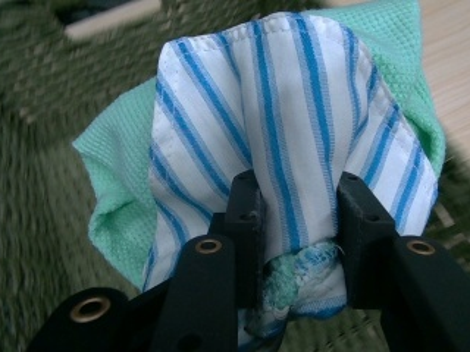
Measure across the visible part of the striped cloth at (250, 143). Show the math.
Physical size ≈ 8.8 cm
Endpoints: (151, 163), (401, 113)
Size in the image = √((401 − 151)² + (163 − 113)²) = 255 px
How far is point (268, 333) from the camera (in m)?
0.085
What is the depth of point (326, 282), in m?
0.087
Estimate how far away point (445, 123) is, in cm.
29.4
